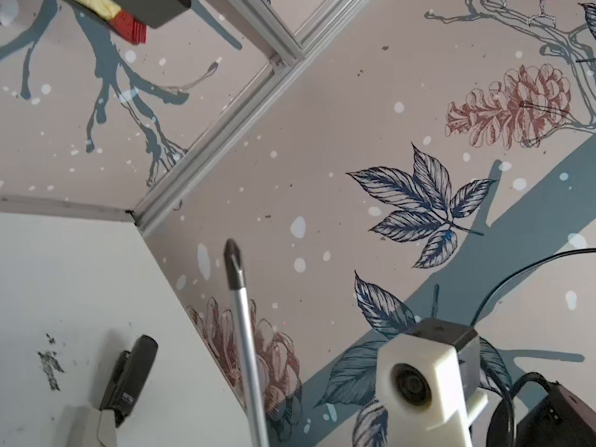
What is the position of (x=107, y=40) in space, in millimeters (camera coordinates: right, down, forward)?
(-242, -217, 550)

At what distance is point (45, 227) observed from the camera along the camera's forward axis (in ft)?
2.04

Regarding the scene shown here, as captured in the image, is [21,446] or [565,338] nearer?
[21,446]

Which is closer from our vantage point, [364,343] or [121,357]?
[121,357]

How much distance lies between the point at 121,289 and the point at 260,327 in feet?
0.82

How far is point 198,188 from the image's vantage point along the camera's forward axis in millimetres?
855

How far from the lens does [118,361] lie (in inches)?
22.23

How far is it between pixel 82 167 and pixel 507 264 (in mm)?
661

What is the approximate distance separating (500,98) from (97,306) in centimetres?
64.6

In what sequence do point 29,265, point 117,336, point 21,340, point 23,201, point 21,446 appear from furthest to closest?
point 23,201 → point 117,336 → point 29,265 → point 21,340 → point 21,446

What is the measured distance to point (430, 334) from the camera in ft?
0.69

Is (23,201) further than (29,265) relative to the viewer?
Yes

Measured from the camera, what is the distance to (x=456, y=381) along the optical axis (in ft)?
0.64

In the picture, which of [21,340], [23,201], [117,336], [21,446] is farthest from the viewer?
[23,201]

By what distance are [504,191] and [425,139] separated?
0.449ft

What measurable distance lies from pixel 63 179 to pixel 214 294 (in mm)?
319

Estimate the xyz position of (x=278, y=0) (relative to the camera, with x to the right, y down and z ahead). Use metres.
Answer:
(-0.031, -0.323, 0.678)

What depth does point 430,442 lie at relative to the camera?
203 millimetres

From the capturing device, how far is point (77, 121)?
0.62 meters

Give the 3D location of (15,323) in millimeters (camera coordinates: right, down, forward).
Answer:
(-319, 106, 489)

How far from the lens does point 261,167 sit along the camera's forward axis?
0.81 meters

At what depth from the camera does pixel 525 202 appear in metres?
0.64

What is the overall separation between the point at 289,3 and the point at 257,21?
10.6cm
